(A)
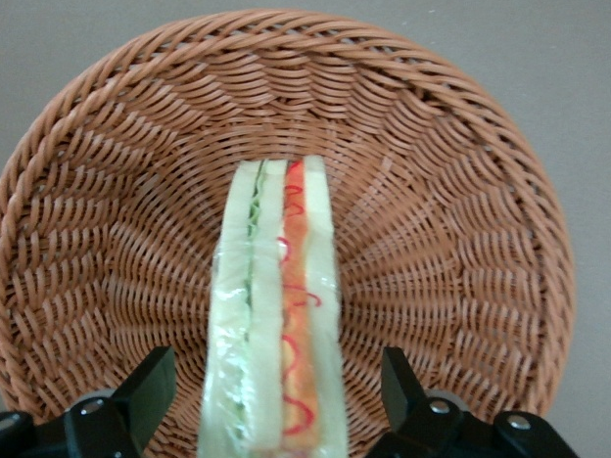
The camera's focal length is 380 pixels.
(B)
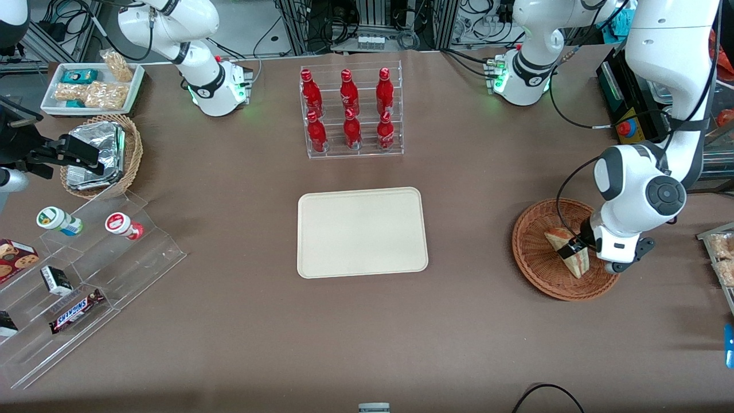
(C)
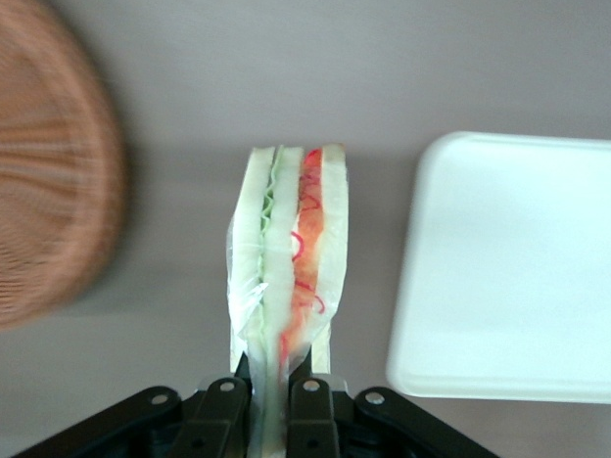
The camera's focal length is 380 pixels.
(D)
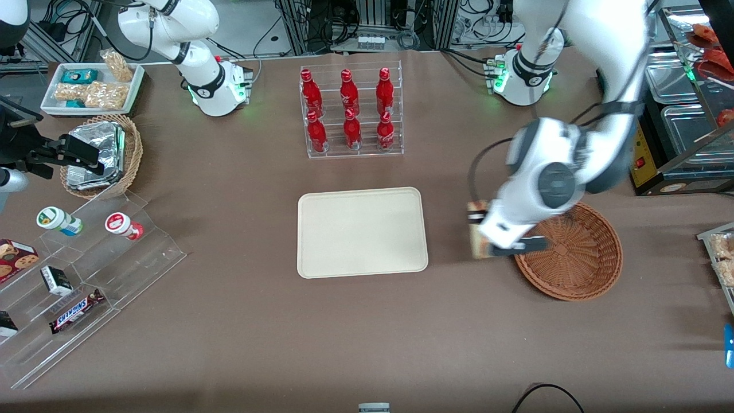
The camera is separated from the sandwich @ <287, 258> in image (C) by 5.5 in.
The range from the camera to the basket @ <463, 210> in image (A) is 8.2 in.
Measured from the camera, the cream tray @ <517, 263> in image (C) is 13.7 in away.
